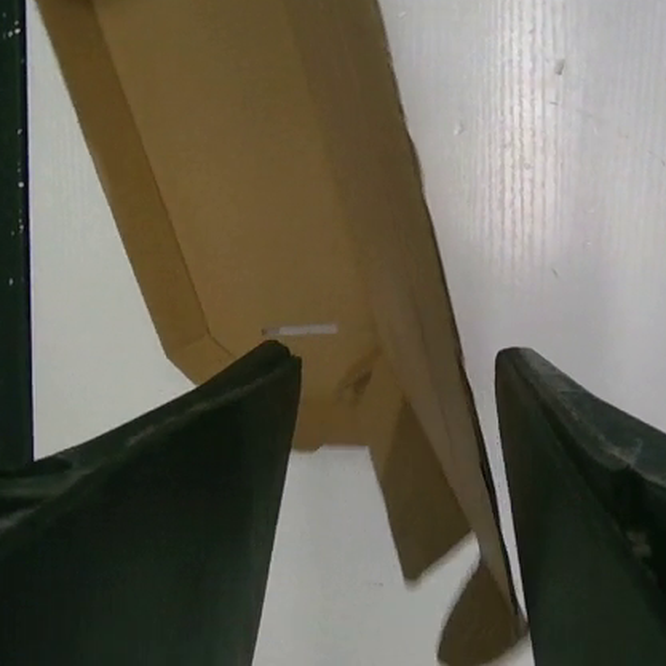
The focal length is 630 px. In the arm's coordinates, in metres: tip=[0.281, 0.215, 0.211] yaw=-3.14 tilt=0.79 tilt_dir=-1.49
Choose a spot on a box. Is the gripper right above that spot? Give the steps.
Box: pixel (214, 26)
Where the gripper would land: (428, 283)
Offset right in the image ≈ -0.100 m
Offset up in the image ≈ 0.124 m
Image right, in the arm's axes = (cos(yaw), sin(yaw)) = (cos(-3.14), sin(-3.14)) = (-1.000, -0.002)
Image up, in the arm's axes = (-sin(yaw), cos(yaw)) = (0.002, -1.000)
Move = offset right * image right + offset up * image up = -0.100 * (-1.000, -0.002) + 0.124 * (0.002, -1.000) = (0.100, -0.124) m
Goal = tip + move = (0.281, 0.215) + (0.100, -0.124) = (0.381, 0.091) m
Distance to move = sqrt(0.100^2 + (-0.124)^2) = 0.159 m
Lined up (within 0.02 m)? 0.159 >= 0.02, so no
